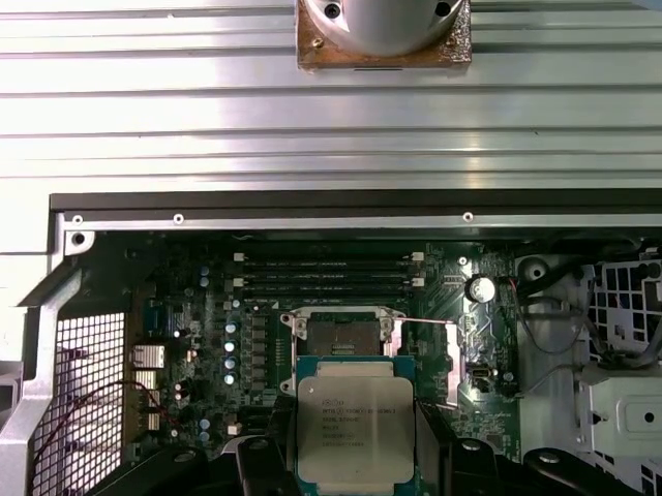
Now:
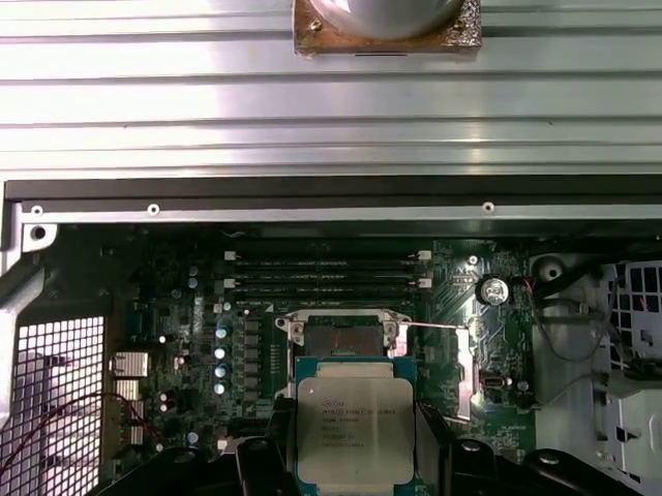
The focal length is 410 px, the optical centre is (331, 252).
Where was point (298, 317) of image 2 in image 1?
[301, 314]
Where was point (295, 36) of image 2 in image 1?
[298, 52]
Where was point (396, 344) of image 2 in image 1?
[392, 338]
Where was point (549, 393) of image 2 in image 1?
[532, 382]
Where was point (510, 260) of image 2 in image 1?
[497, 261]
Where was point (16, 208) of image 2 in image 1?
[59, 217]
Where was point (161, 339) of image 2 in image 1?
[176, 334]
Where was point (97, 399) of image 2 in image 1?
[119, 388]
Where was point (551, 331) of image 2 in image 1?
[535, 326]
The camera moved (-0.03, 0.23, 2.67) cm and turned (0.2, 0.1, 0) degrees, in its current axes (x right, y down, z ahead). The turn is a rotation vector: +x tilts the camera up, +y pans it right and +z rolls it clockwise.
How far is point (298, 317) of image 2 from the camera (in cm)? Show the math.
In image 1: (301, 314)
Lens distortion: small
Without the rotation = (301, 314) rotated by (-0.2, -0.1, 0) degrees = (300, 315)
Parallax in x = 300 - 298 = 2 px, too small to triangulate
Estimated depth ≈ 31.1 cm
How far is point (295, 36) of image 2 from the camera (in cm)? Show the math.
In image 1: (298, 52)
Lens distortion: small
Without the rotation = (298, 52) rotated by (-0.2, -0.1, 0) degrees = (297, 54)
Parallax in y = 54 - 36 = 18 px
Pixels from centre = 54 - 252 = -198 px
Depth = (focal length × move down - pixels from centre × move ahead) / parallax = (410 × 0.23 - (-198) × 2.67) / 18 = (94.3 - (-528.66)) / 18 = 622.96 / 18 = 34.6 cm
